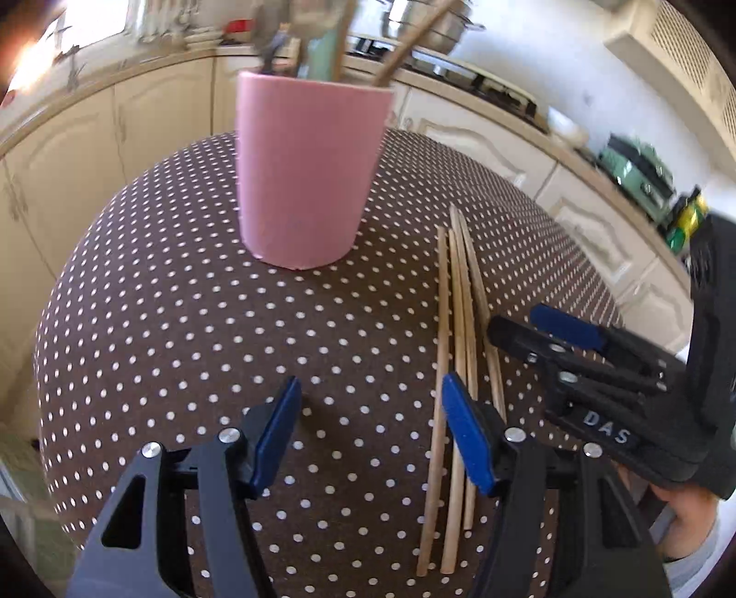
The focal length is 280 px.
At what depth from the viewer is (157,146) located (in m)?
0.705

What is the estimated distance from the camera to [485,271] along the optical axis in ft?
0.703

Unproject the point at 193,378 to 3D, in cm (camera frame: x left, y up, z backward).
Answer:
(8.4, -3.4, -11.3)

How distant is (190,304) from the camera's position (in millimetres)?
135

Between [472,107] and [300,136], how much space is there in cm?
66.1

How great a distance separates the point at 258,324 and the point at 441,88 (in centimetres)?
71.8

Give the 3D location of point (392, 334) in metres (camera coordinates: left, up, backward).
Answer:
(-0.013, -0.015, -0.157)

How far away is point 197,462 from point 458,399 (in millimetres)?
93

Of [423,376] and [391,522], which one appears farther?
[423,376]

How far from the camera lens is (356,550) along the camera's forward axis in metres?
0.087

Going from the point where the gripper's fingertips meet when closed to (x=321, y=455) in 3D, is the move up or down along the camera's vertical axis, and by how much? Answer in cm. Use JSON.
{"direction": "down", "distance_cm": 2.9}

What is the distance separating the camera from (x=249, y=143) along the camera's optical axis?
114 millimetres

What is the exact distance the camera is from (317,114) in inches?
3.94

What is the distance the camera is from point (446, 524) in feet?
0.330

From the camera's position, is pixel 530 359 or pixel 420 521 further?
pixel 530 359

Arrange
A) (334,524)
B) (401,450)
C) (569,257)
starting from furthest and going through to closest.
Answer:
1. (569,257)
2. (401,450)
3. (334,524)

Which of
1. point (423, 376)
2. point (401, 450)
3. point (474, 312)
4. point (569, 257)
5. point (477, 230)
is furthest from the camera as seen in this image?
point (569, 257)

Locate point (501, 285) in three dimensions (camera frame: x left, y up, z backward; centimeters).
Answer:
(-10.5, 1.7, -20.9)

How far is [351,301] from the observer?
16.3 cm

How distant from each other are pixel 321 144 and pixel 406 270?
0.103 metres

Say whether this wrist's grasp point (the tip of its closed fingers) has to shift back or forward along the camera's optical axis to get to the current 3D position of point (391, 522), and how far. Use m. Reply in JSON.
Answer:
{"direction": "back", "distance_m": 0.033}

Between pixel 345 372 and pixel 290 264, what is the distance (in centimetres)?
7.4

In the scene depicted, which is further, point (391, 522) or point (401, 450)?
point (401, 450)

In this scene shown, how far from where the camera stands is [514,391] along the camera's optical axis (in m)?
0.154

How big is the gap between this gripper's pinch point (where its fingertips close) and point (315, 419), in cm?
3.1

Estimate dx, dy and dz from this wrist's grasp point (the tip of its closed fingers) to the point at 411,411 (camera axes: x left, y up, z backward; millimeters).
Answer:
(-21, -17, -3)

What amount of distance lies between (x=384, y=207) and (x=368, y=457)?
0.628ft
